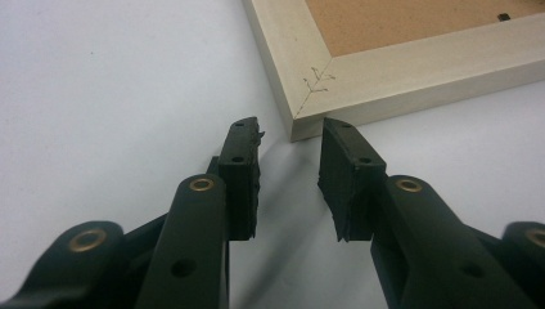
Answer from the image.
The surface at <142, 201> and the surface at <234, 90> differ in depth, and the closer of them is the surface at <142, 201>.
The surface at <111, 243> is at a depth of 2.2 in.
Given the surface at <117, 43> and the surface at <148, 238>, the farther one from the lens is the surface at <117, 43>.
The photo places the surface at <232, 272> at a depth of 3.7 in.
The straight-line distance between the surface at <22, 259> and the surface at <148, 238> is 2.5 in.
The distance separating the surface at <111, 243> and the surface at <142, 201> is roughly 2.0 in.
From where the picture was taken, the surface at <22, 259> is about 3.7 in away.
